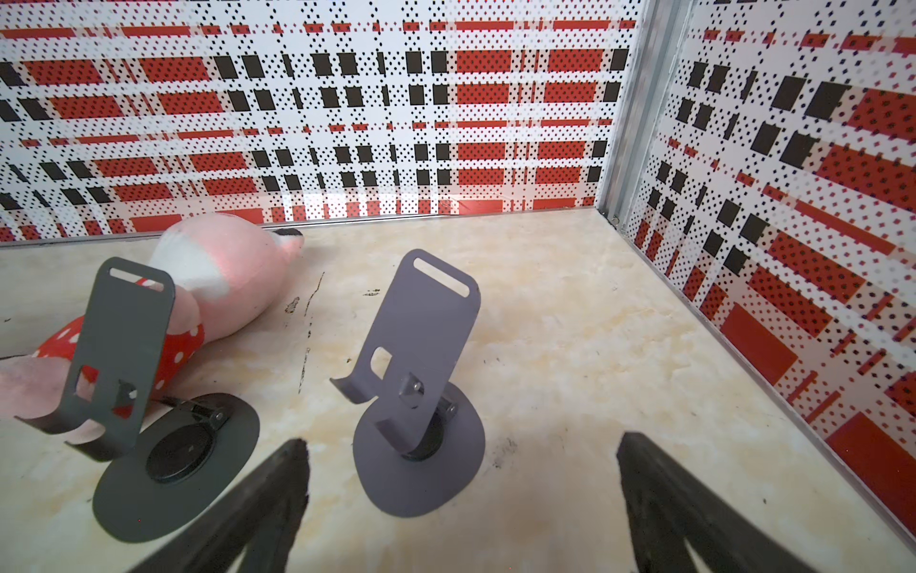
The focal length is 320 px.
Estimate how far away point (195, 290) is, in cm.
22.8
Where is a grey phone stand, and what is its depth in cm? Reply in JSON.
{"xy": [418, 438], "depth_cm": 15.2}
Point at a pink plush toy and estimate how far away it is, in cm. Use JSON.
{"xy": [224, 259], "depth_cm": 23.6}
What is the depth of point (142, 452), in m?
0.20
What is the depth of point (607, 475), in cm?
19.4
